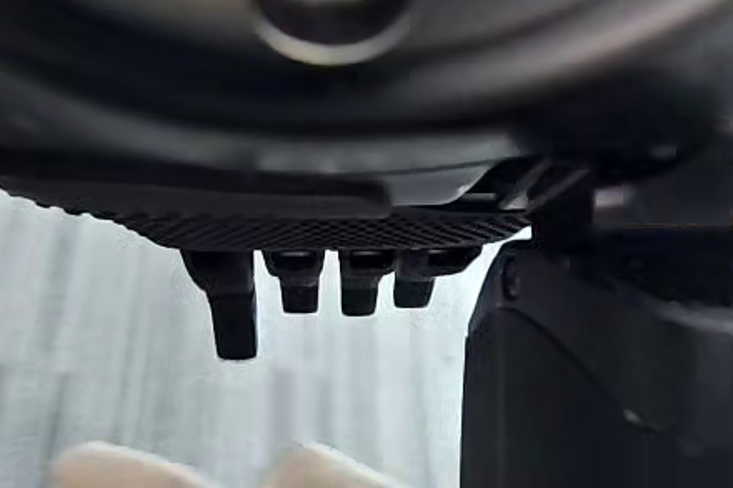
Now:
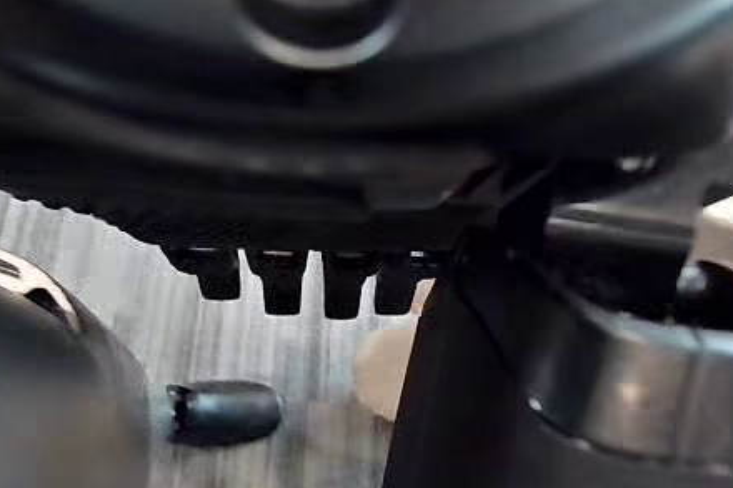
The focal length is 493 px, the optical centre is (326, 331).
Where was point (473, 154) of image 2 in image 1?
on the gripper
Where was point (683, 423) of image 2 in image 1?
moved
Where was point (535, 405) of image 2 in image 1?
on the gripper
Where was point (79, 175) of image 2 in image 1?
on the gripper
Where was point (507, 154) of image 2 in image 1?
on the gripper
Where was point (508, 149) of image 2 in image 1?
on the gripper
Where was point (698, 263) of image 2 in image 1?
on the gripper
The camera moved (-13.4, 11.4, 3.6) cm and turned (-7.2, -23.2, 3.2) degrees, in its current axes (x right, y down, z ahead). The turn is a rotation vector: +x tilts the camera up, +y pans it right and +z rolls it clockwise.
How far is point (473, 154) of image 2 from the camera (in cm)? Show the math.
In image 1: it moves with the camera, so can't triangulate
Estimated depth ≈ 5.1 cm
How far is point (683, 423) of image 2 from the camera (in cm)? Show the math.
In image 1: it moved, so can't triangulate
Estimated depth ≈ 3.9 cm
